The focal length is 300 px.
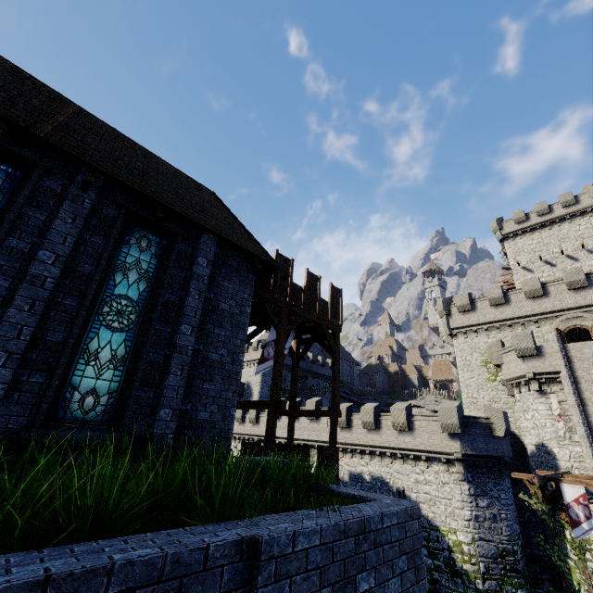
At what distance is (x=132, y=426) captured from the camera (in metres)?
6.16

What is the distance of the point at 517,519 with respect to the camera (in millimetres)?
21125

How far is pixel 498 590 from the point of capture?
18.5 metres

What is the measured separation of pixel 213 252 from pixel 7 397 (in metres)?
5.17

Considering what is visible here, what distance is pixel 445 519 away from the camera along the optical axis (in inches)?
824

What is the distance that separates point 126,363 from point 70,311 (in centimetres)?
154

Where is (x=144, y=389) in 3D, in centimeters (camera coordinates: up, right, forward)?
(-204, -333, 648)

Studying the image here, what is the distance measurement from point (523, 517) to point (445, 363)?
4960 centimetres

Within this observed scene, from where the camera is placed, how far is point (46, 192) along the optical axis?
6129mm

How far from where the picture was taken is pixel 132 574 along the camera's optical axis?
2156 millimetres

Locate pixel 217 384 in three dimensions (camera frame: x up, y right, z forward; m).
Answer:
(-2.35, -2.13, 7.96)

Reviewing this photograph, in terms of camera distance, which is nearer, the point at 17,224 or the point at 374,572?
the point at 374,572

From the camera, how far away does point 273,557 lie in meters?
2.86

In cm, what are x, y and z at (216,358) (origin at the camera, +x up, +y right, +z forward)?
(-169, -220, 813)

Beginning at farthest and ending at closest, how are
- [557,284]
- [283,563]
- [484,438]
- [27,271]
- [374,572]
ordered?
[557,284] > [484,438] > [27,271] > [374,572] > [283,563]

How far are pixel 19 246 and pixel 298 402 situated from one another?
103ft

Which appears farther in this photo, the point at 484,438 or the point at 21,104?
the point at 484,438

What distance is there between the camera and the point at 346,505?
462cm

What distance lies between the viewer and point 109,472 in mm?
3059

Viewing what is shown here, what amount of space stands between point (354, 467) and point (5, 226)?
96.1ft

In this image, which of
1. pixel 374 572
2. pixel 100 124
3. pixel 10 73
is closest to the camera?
pixel 374 572

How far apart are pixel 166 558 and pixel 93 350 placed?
513 centimetres

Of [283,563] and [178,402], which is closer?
[283,563]
